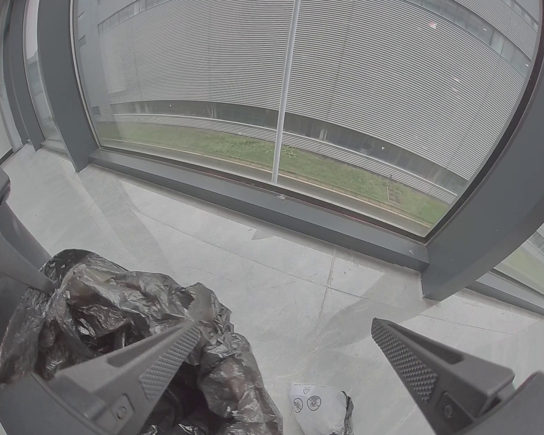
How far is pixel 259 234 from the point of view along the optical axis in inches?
17.67

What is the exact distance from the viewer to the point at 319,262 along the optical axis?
402 mm

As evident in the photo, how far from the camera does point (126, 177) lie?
0.579 m

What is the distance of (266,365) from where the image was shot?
0.256 m

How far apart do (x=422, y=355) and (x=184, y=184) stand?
579 mm

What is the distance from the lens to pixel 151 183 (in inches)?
21.98

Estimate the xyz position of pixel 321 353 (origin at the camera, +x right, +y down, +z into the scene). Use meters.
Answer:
(0.086, 0.240, 0.270)

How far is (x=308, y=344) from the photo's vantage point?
0.281 metres

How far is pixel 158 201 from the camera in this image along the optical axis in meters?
0.508

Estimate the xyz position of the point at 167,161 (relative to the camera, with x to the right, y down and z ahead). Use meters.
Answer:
(-0.355, -0.194, 0.571)

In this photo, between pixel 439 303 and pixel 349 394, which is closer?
pixel 349 394

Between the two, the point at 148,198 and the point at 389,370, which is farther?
the point at 148,198

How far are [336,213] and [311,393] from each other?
0.389 meters

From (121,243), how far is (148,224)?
0.291 feet

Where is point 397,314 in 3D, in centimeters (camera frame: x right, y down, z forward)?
(26.9, 20.5, 31.3)

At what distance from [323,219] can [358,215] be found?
0.100 meters

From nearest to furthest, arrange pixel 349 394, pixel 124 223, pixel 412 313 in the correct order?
pixel 349 394 → pixel 412 313 → pixel 124 223

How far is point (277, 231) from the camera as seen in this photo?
1.502 ft

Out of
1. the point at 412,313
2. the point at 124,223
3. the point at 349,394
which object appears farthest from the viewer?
the point at 124,223

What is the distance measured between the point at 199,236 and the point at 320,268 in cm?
29.9

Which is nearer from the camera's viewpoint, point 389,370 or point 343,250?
point 389,370

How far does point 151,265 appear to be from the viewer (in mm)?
374

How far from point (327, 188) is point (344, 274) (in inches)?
8.49
